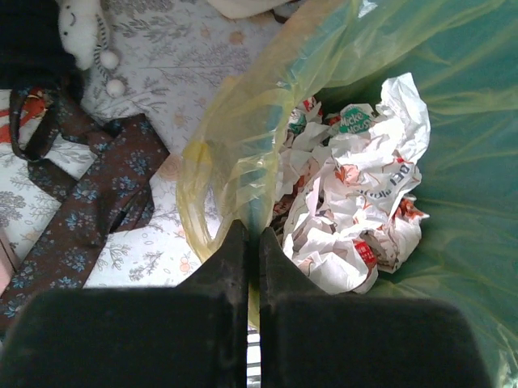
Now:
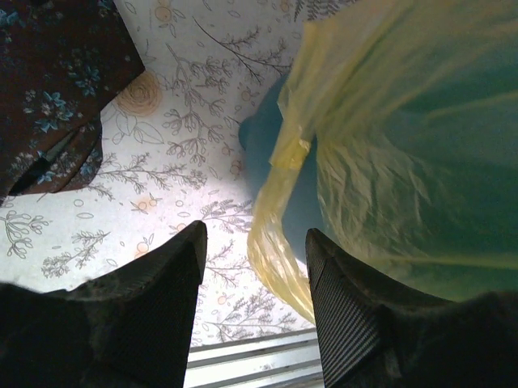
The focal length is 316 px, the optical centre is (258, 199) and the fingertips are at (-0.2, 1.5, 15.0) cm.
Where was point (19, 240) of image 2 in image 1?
[117, 259]
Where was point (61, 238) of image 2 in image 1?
[137, 257]
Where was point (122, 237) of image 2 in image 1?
[171, 254]
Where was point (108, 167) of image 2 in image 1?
[159, 213]
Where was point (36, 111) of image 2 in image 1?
[117, 187]
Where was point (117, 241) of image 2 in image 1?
[169, 257]
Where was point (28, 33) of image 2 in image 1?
[111, 151]
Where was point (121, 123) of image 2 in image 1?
[163, 186]
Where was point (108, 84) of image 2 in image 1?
[150, 166]
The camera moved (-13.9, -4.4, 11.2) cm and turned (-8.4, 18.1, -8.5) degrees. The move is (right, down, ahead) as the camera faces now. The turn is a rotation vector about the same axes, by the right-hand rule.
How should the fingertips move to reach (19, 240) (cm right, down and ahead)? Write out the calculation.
Same point in image 1: (117, 259)
Lens distortion: small
With the camera's turn undone = (117, 259) rotated by (8.4, -18.1, 8.5) degrees = (-30, 186)
Shift in y = 186 - 240 = -54 px
Pixels from centre = 186 - 199 = -13 px
Depth = (focal length · move down - pixels from centre · move ahead) / shift = (316 · (-4.4) - (-13) · 11.2) / (-54) = (-1390.4 - (-145.6)) / (-54) = -1244.8 / (-54) = 23.1 cm
Right of the camera ≈ -17.8 cm
Down from the camera ≈ 3.0 cm
From the fingertips = (right, down, depth) - fingertips = (-17.8, 3.0, 23.1) - (-0.2, 1.5, 15.0) = (-17.6, 1.5, 8.1) cm
Between the fingers? no
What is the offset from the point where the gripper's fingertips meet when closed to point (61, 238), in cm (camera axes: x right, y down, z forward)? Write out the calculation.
Same point in image 1: (137, 257)
Lens distortion: small
With the camera's turn undone = (137, 257) rotated by (8.4, -18.1, 8.5) degrees = (-1, 186)
Shift in x = -1 - 61 = -62 px
Pixels from centre = -1 - 258 = -259 px
Depth = (focal length · move right - pixels from centre · move ahead) / shift = (316 · (-13.9) - (-259) · 11.2) / (-62) = (-4392.4 - (-2900.8)) / (-62) = -1491.6 / (-62) = 24.1 cm
Right of the camera = (x - centre x) · depth / focal length = (61 - 258) · 24.1 / 316 = -15.0 cm
Down from the camera = (y - centre y) · depth / focal length = (238 - 199) · 24.1 / 316 = 3.0 cm
From the fingertips = (right, down, depth) - fingertips = (-15.0, 3.0, 24.1) - (-0.2, 1.5, 15.0) = (-14.8, 1.5, 9.1) cm
Between the fingers? no
